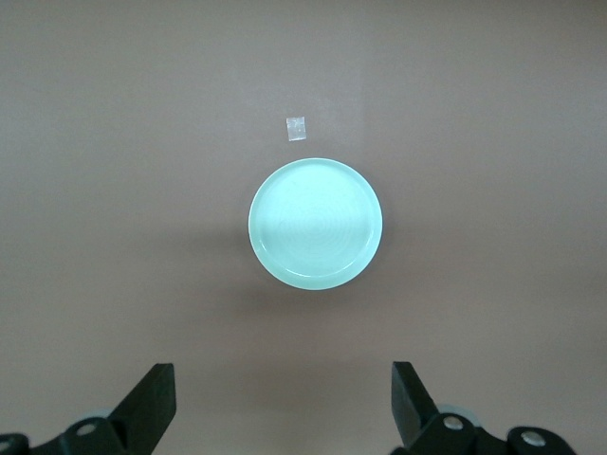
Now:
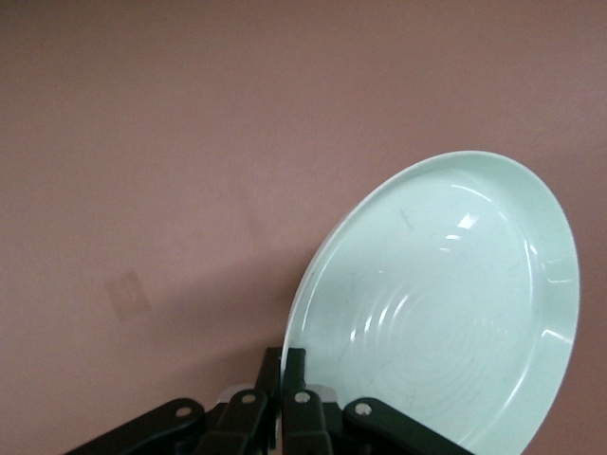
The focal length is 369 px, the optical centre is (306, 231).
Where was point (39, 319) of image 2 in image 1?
[254, 122]
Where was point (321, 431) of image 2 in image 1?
on the gripper
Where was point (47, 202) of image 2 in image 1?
[273, 65]
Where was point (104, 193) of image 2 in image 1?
[301, 69]
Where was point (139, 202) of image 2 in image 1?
[317, 79]
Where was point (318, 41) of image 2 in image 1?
[431, 22]
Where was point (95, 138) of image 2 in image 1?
[305, 39]
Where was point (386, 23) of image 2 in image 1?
[469, 22]
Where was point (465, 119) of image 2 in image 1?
[489, 89]
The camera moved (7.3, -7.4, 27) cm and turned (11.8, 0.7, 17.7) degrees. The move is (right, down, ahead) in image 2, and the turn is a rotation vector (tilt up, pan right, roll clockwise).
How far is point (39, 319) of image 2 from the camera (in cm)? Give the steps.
Same point in image 1: (254, 122)
Lens distortion: small
Corrected for the turn = (254, 122) rotated by (-11.8, -0.7, -17.7) degrees = (233, 220)
Disparity in x = 233 - 39 = 194 px
Pixels from centre = 233 - 306 = -73 px
Depth = (focal length * move right - pixels from centre * move ahead) / disparity = (369 * 7.3 - (-73) * 27) / 194 = (2693.7 - (-1971)) / 194 = 4664.7 / 194 = 24.0 cm
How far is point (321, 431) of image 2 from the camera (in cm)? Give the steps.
Same point in image 1: it moves with the camera, so can't triangulate
Depth ~ 9.4 cm
